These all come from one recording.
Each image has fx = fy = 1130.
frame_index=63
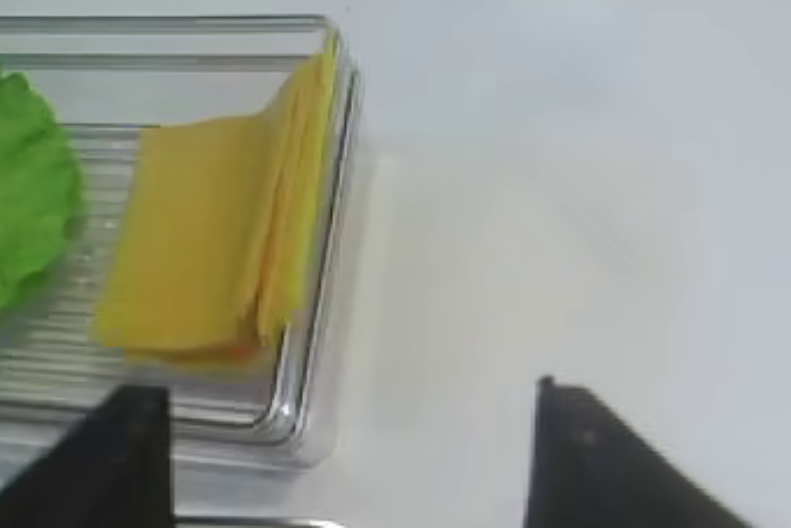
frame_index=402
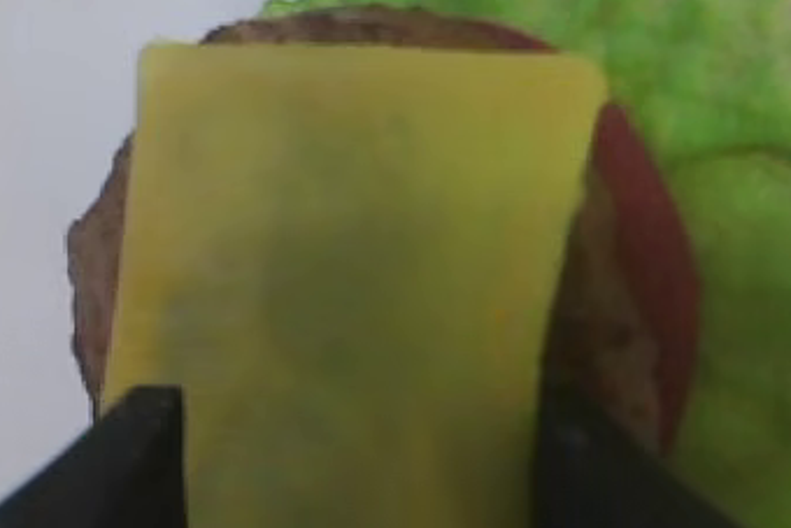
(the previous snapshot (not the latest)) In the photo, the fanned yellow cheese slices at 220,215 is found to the left of the gripper.
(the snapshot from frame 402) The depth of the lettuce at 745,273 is 13.6 cm.
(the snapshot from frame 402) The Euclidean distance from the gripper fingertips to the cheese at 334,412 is 0.8 cm.
